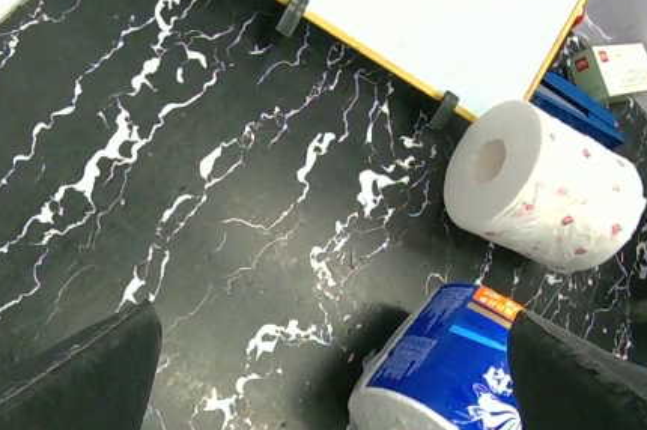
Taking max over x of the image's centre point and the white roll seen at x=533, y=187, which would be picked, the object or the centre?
the object
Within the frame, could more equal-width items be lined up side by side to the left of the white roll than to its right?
yes
